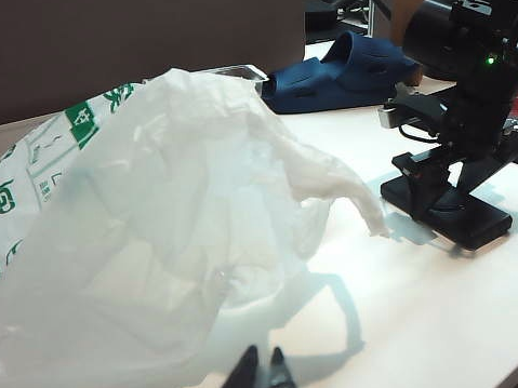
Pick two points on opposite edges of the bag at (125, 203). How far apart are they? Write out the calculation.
Physical span ≈ 23.7 cm
Opposite edges: (82, 103), (202, 380)
Apparent span = √((202 − 82)² + (380 − 103)²) = 302 px
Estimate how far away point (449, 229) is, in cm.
51.6
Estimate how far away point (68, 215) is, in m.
0.288
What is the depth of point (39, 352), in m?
0.285
